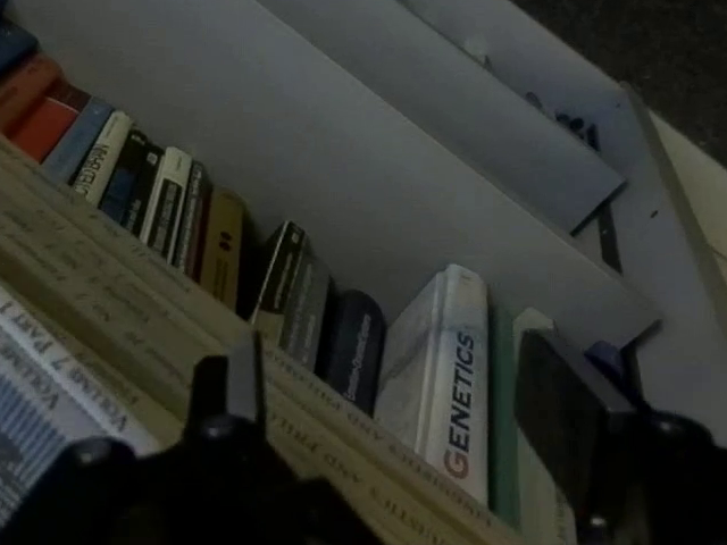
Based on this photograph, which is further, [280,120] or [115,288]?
[280,120]

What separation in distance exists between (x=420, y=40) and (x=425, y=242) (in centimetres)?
35.4

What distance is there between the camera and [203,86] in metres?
0.591

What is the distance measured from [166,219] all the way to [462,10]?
823 millimetres

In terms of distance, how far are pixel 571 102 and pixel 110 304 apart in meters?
1.160

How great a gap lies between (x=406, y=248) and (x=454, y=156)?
0.079 m

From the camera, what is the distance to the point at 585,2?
4.144 feet

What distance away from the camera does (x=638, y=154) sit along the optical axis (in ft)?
3.139

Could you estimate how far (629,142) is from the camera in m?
1.022

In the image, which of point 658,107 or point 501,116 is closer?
point 501,116

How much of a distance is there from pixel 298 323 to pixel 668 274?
31.2cm

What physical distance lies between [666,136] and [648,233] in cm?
55.9

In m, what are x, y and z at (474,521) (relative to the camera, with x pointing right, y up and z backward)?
(0.028, -0.064, -0.206)

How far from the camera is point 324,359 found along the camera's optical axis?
54.4cm

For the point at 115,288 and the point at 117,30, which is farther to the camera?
the point at 117,30

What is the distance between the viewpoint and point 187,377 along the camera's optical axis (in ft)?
0.565

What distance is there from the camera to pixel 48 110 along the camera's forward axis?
0.559 metres

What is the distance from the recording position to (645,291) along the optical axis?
66.8cm

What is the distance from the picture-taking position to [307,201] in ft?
2.004

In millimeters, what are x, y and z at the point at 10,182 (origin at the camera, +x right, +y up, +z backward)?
(-89, 23, -187)

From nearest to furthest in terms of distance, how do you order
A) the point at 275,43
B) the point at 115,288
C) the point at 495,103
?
the point at 115,288
the point at 275,43
the point at 495,103

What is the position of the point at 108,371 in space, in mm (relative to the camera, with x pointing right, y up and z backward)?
(-56, -22, -163)

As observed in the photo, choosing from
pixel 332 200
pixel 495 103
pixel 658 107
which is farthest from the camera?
pixel 658 107
